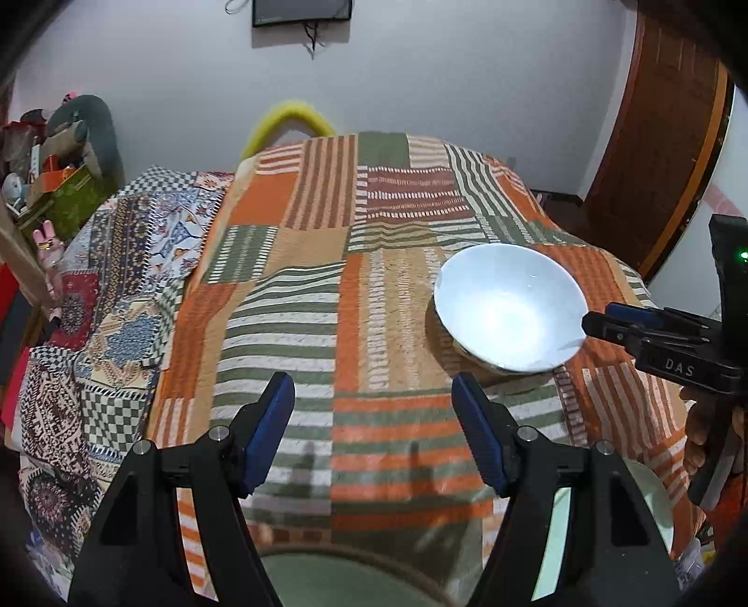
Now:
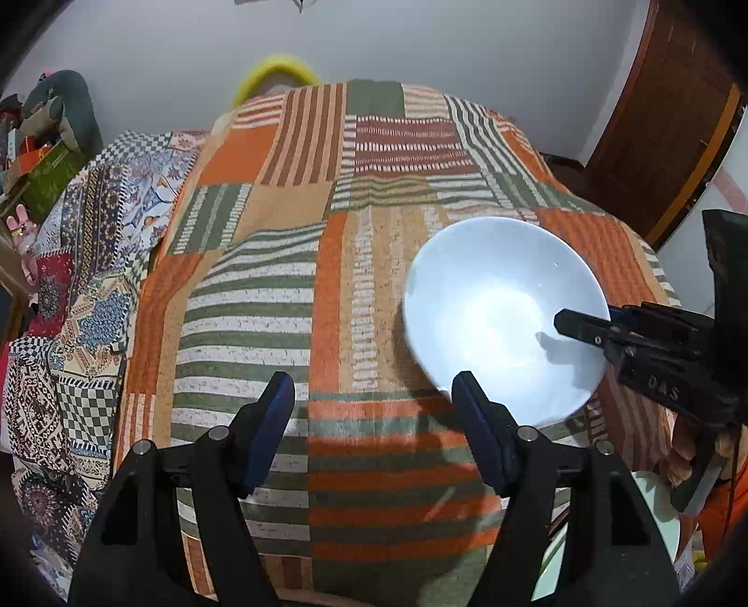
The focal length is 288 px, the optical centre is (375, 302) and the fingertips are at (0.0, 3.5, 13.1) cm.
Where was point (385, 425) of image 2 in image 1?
[395, 417]
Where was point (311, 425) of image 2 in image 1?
[335, 416]
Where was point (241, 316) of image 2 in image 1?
[278, 333]
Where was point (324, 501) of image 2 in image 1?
[344, 479]
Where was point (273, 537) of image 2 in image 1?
[297, 512]
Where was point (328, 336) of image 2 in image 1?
[350, 349]
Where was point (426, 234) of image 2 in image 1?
[427, 270]
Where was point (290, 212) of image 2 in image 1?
[313, 252]
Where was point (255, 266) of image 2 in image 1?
[288, 295]
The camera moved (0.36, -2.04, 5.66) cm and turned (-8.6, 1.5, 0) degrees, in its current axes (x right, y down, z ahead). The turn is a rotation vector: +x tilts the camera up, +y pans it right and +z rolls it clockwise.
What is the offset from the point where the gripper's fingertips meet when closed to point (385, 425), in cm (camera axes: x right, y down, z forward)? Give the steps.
In image 1: (395, 417)
Lens distortion: small
Corrected for the turn = (395, 417) rotated by (8.6, -1.5, 0) degrees = (387, 369)
Disparity in y = 369 − 425 = -56 px
Pixels from centre = 369 − 302 = 67 px
Depth = (focal length × move down − pixels from centre × move ahead) ÷ disparity = (288 × (-2.04) − 67 × 5.66) ÷ (-56) = (-587.52 − 379.22) ÷ (-56) = -966.74 ÷ (-56) = 17.3 cm
Right of the camera ≈ 0.7 cm
Down from the camera ≈ 7.9 cm
Offset = (right, down, depth) − fingertips = (0.7, 7.9, 17.3) − (0.0, 3.5, 13.1) = (0.7, 4.4, 4.2) cm
Between the fingers? no
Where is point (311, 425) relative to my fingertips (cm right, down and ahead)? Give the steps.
In image 1: (335, 416)
Lens distortion: small
Corrected for the turn = (335, 416) rotated by (8.6, -1.5, 0) degrees = (329, 369)
Disparity in y = 369 − 425 = -56 px
Pixels from centre = 369 − 302 = 67 px
Depth = (focal length × move down − pixels from centre × move ahead) ÷ disparity = (288 × (-2.04) − 67 × 5.66) ÷ (-56) = (-587.52 − 379.22) ÷ (-56) = -966.74 ÷ (-56) = 17.3 cm
Right of the camera ≈ -4.2 cm
Down from the camera ≈ 8.0 cm
Offset = (right, down, depth) − fingertips = (-4.2, 8.0, 17.3) − (0.0, 3.5, 13.1) = (-4.2, 4.5, 4.2) cm
Between the fingers? no
